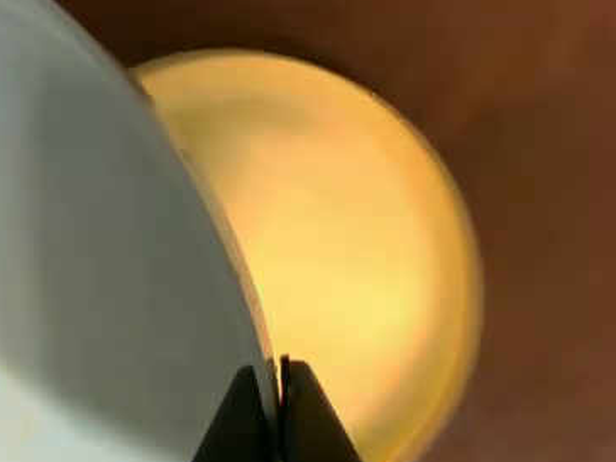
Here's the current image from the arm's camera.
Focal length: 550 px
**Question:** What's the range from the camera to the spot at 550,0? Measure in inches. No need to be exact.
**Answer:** 10 inches

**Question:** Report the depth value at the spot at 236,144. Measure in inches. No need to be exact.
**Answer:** 9 inches

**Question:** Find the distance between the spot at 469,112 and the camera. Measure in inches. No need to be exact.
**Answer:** 10 inches

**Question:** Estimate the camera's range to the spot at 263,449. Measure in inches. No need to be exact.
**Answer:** 3 inches

